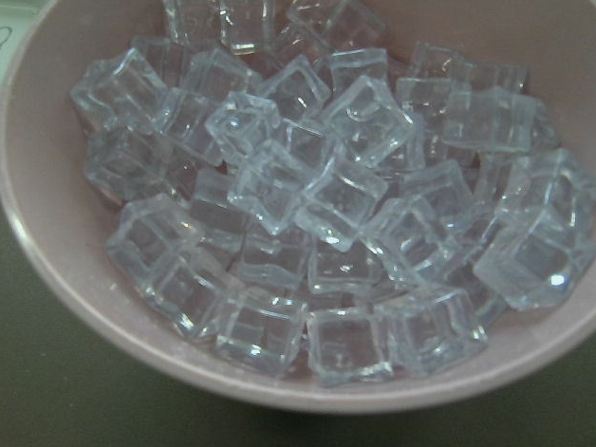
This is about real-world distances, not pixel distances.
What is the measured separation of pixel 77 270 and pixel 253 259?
6.2cm

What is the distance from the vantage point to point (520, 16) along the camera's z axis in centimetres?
17.7

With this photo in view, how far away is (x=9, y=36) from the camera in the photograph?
0.922 ft

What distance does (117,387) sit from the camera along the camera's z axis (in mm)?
184

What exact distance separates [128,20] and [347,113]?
96mm

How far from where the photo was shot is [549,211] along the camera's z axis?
140 mm

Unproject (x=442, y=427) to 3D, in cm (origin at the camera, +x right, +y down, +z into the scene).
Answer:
(5.9, 8.3, 17.8)

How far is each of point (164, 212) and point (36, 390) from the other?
98 millimetres

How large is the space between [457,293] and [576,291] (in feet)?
0.108

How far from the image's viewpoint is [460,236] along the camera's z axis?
0.532 ft

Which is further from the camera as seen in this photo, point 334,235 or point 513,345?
point 334,235

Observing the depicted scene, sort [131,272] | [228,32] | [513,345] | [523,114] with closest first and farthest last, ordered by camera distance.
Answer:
1. [513,345]
2. [131,272]
3. [523,114]
4. [228,32]

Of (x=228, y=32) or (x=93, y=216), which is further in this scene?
(x=228, y=32)

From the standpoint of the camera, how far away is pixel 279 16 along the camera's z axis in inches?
7.91

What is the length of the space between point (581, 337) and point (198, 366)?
89 mm

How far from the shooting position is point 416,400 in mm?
97

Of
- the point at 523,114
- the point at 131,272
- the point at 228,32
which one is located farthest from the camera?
the point at 228,32

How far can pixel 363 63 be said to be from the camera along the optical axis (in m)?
0.184

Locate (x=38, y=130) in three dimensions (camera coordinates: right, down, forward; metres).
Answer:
(-0.085, -0.031, 0.145)

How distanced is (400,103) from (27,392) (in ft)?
0.649

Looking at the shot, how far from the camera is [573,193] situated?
145 mm

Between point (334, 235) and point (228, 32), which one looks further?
point (228, 32)

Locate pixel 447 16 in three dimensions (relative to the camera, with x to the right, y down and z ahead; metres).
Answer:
(0.066, -0.091, 0.194)
